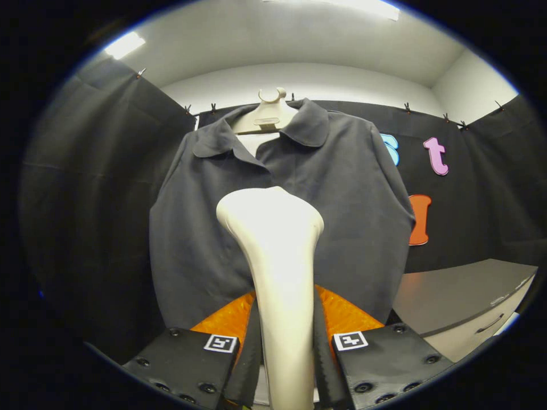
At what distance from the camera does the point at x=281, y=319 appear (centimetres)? Measured from the camera, the point at x=281, y=319 is 9.1 cm away.
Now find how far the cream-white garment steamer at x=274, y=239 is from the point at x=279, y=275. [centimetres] The point at x=279, y=275 and the cream-white garment steamer at x=274, y=239 are 2.8 cm apart.
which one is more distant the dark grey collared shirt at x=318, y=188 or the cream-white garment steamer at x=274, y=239 Of the dark grey collared shirt at x=318, y=188 and the cream-white garment steamer at x=274, y=239, the camera is farther from the dark grey collared shirt.
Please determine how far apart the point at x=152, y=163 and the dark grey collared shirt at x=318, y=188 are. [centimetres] The estimated distance from the dark grey collared shirt at x=318, y=188 to the point at x=152, y=163 is 92.4 cm.
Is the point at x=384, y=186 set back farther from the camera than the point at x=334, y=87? Nope.
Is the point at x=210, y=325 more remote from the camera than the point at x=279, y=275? Nope.
